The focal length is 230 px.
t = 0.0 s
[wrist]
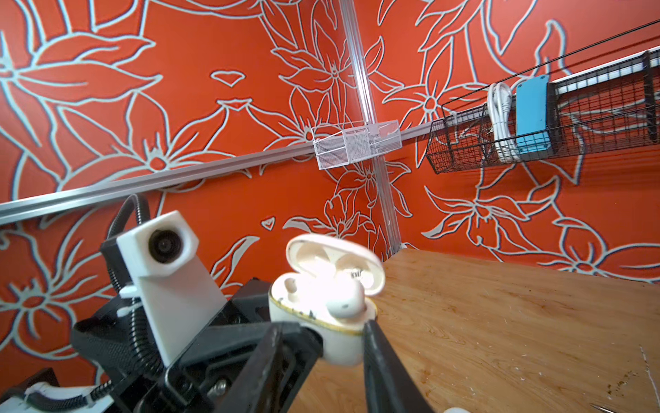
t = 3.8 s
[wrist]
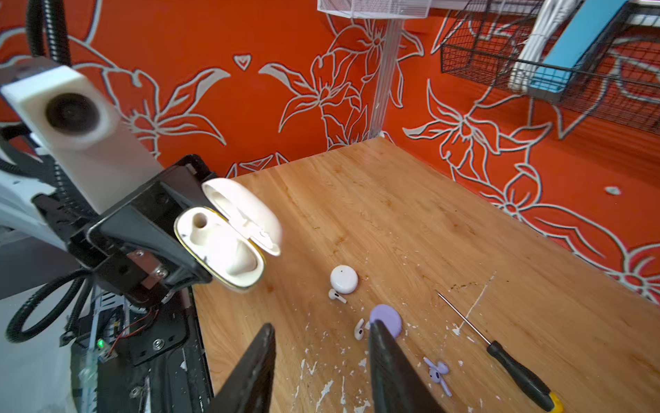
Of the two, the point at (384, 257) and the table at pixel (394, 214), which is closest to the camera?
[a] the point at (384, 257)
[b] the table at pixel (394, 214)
[a] the point at (384, 257)
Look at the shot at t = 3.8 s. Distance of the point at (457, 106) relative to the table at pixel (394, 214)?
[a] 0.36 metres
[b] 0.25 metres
[a] 0.36 metres
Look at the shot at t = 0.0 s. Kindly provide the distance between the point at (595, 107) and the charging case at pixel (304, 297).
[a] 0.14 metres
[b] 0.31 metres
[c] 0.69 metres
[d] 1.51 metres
[c] 0.69 metres
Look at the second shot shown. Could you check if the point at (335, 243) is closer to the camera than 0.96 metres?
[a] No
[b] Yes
[b] Yes
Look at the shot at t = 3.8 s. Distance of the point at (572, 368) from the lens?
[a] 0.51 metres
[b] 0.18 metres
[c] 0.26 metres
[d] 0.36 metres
[d] 0.36 metres
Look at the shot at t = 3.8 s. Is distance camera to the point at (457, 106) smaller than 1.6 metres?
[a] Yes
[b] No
[a] Yes
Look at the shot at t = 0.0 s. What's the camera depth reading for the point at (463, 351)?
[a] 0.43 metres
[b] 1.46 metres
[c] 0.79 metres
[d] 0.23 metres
[a] 0.43 metres
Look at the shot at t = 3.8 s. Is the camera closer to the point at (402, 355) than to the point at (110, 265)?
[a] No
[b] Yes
[b] Yes
